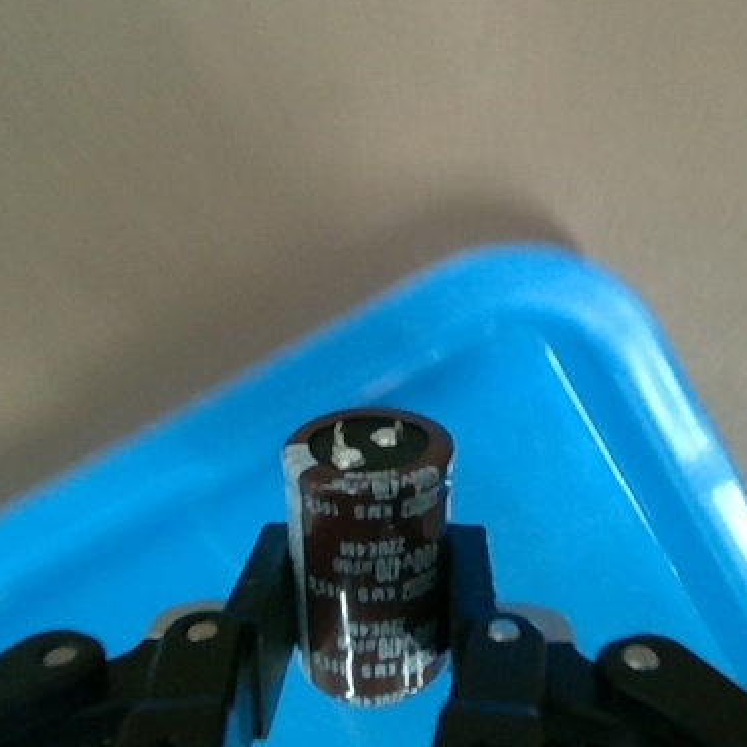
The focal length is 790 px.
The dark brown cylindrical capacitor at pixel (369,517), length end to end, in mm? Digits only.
52

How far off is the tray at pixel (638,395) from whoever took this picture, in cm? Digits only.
17.6

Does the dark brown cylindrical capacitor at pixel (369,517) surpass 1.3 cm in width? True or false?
True

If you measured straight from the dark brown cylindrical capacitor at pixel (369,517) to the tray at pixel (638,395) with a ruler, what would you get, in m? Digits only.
0.077

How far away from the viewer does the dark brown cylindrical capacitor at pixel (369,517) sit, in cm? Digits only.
12.6

